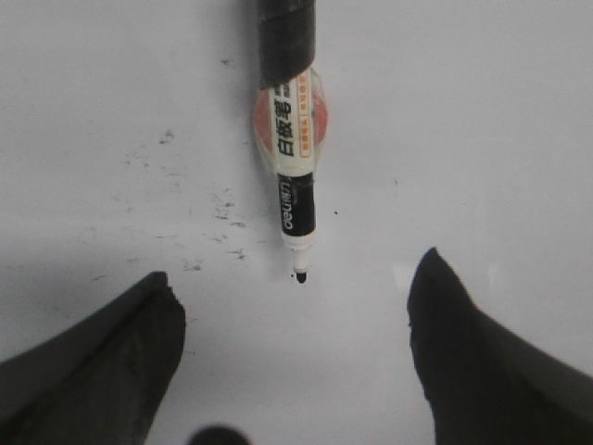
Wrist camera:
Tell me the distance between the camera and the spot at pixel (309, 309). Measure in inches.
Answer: 9.4
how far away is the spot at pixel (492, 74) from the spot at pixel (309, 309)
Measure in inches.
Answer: 5.5
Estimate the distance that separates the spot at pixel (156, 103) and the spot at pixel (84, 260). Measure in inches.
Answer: 3.5
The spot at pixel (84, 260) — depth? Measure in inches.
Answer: 8.6
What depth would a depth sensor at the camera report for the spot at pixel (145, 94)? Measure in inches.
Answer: 7.1
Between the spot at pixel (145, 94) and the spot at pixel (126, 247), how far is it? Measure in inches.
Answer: 3.0
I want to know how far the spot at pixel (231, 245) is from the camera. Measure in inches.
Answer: 8.6
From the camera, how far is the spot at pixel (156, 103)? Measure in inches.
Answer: 7.2
